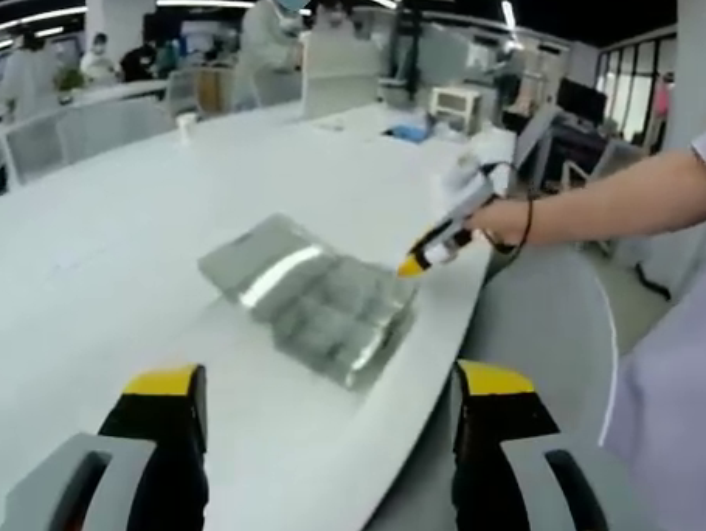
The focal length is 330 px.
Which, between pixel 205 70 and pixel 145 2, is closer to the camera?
pixel 205 70

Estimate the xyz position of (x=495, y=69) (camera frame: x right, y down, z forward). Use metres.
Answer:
(2.432, -3.090, 4.331)

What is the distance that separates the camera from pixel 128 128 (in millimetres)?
935

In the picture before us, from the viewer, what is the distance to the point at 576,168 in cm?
186.2

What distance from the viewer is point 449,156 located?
1.073m

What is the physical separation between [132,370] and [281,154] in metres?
0.759

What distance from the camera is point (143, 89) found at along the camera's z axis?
7.276 feet

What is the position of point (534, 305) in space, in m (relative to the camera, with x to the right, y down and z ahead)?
(0.227, 0.055, 0.368)

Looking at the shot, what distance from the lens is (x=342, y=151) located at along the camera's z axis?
38.61 inches

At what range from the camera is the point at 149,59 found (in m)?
2.702

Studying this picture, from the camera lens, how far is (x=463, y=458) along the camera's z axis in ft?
0.261

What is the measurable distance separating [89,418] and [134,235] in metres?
0.380

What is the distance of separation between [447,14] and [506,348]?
6.071 m

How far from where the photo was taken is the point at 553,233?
34.8 centimetres

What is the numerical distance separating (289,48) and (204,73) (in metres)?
2.140

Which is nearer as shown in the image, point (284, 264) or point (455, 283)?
point (284, 264)

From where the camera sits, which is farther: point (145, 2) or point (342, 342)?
point (145, 2)

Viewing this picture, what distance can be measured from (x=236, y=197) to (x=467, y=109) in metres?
1.076

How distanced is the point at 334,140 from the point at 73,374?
102.8 centimetres

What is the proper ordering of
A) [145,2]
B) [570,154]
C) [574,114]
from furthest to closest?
[145,2], [574,114], [570,154]

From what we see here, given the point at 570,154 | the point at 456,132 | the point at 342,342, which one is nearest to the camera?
the point at 342,342

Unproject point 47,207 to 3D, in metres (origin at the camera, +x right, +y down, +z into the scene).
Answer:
(-0.765, -0.119, 0.553)

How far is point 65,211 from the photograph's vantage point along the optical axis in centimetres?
54.9
